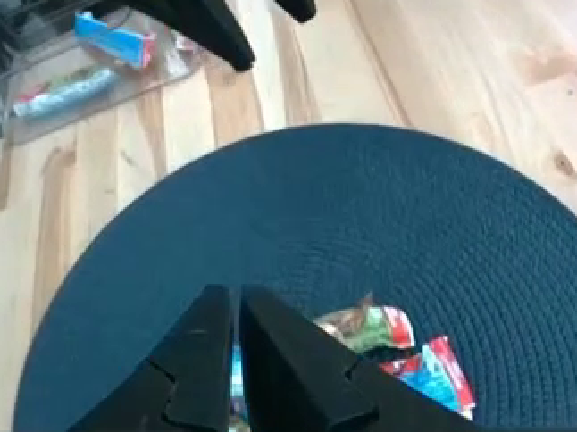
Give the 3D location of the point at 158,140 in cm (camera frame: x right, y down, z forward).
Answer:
(-11.5, -6.6, 49.8)

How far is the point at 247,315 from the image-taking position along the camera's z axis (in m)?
0.095

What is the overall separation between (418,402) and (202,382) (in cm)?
2.4

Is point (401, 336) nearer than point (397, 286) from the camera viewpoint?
Yes

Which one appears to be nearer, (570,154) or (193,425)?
(193,425)

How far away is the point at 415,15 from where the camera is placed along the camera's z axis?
0.492m

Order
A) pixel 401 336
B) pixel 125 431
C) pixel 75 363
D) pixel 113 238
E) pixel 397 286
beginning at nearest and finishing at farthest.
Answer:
1. pixel 125 431
2. pixel 401 336
3. pixel 397 286
4. pixel 75 363
5. pixel 113 238

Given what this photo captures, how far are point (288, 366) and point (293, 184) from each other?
0.354m

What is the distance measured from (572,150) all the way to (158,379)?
0.374 metres

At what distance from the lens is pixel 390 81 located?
1.505ft

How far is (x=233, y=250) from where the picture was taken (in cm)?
40.9

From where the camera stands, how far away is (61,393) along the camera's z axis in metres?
0.380

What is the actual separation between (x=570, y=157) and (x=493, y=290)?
10.1 centimetres

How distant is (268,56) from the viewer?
515 millimetres

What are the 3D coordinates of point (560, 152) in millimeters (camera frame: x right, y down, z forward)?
(163, -39, 388)

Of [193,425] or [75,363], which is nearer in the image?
[193,425]

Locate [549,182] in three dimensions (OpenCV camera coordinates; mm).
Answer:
(153, -20, 379)

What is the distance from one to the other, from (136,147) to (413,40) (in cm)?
24.3

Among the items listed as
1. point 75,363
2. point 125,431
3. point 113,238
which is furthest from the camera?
point 113,238

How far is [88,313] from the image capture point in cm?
41.1

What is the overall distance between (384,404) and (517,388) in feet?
0.915

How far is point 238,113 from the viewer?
487 millimetres

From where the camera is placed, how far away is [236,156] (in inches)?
18.01
